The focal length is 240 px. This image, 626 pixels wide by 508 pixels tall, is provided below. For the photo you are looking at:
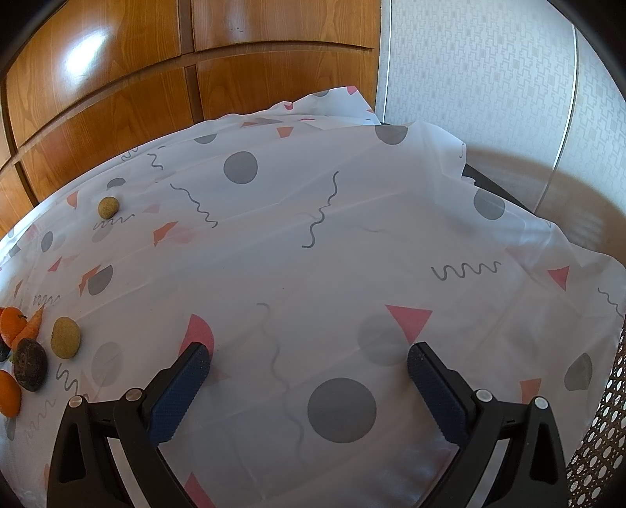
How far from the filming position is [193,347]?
3.81 inches

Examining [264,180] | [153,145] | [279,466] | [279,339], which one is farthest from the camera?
[153,145]

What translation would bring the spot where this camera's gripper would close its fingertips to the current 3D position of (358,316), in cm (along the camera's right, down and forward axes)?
(2.6, -1.3, -0.5)

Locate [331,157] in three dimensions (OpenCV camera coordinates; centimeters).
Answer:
(2.1, -9.7, 18.6)

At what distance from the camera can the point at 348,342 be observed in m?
0.115

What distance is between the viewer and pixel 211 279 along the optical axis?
14.1 cm

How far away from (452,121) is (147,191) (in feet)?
1.599

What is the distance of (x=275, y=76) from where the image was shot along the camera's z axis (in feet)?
1.056

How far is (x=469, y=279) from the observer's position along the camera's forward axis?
138 millimetres

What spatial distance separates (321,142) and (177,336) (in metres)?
0.180

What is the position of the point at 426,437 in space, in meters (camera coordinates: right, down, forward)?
(0.054, 0.075, 0.080)

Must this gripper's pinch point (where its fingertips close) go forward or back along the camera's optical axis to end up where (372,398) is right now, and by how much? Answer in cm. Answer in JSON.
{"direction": "back", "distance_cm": 3.4}

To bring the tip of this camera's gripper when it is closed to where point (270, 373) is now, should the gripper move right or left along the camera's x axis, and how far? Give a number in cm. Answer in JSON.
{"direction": "left", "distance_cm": 1.8}

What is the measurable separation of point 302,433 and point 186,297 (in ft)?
0.330

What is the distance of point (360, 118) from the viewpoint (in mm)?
314

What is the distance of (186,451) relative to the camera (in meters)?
0.076

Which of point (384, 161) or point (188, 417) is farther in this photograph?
point (384, 161)

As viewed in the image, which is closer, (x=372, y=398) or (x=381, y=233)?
(x=372, y=398)

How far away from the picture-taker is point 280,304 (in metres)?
0.130

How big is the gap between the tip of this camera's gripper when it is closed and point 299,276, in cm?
3.7

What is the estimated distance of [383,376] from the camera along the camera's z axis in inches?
4.04

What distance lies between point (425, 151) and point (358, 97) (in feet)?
0.671

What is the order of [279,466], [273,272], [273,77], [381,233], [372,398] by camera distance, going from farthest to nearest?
[273,77], [381,233], [273,272], [372,398], [279,466]

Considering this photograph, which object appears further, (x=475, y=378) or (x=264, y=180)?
(x=264, y=180)

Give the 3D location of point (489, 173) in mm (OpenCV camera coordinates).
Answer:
(313, -170, 300)

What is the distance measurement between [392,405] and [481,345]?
0.214 ft

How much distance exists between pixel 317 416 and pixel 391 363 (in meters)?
0.043
